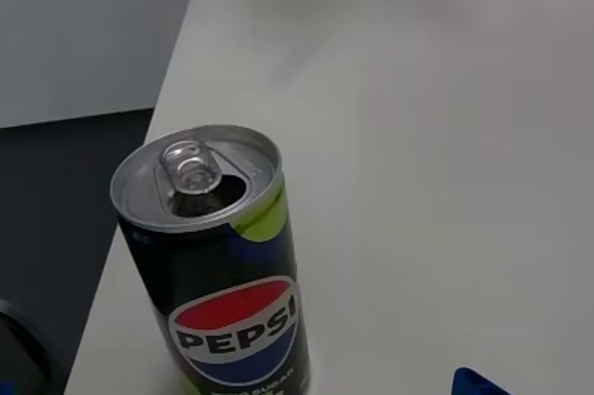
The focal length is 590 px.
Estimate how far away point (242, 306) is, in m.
0.176
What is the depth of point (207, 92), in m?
0.420
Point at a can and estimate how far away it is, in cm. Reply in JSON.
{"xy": [214, 279], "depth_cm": 16.8}
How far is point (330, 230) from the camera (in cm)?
29.5
